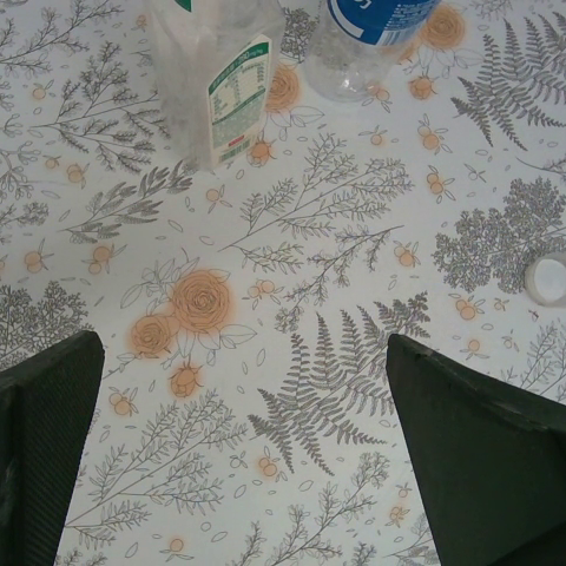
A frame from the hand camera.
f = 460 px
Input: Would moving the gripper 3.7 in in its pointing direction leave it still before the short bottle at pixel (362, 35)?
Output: yes
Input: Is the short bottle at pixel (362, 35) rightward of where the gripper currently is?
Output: yes
